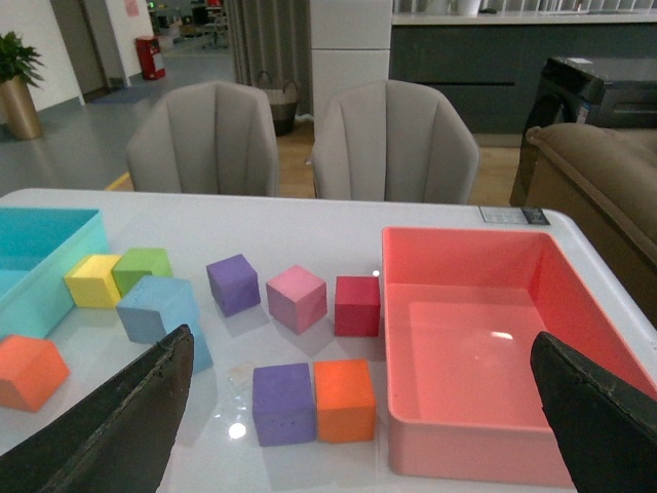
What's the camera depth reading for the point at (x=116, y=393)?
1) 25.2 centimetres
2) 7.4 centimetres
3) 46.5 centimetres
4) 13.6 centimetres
2
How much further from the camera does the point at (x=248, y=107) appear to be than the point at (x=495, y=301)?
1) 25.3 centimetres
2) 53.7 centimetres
2
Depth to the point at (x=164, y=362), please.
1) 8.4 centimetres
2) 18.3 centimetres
1
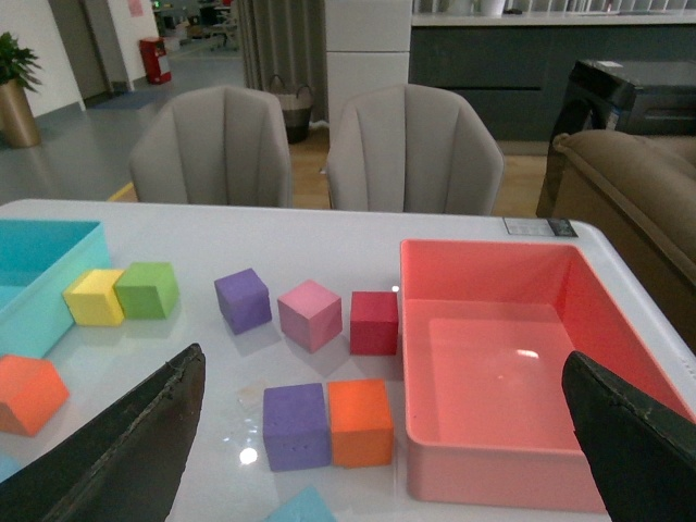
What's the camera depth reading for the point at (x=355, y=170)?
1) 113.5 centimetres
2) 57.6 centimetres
1
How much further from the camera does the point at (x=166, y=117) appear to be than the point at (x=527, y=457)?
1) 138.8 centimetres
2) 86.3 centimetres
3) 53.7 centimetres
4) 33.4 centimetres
2
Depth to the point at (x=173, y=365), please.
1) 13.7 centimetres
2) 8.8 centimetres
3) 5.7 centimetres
2
